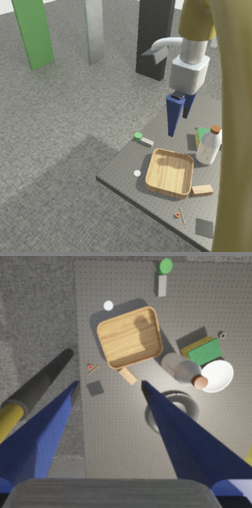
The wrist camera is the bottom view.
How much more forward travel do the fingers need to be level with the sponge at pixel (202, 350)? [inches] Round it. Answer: 10 in
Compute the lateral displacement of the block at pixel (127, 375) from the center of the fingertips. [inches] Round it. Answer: 2 in right
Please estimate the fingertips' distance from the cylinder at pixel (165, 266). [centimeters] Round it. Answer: 35 cm
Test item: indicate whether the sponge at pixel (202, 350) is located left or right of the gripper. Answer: right
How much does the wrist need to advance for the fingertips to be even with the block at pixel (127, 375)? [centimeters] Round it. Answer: 27 cm
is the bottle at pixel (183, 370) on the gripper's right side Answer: yes
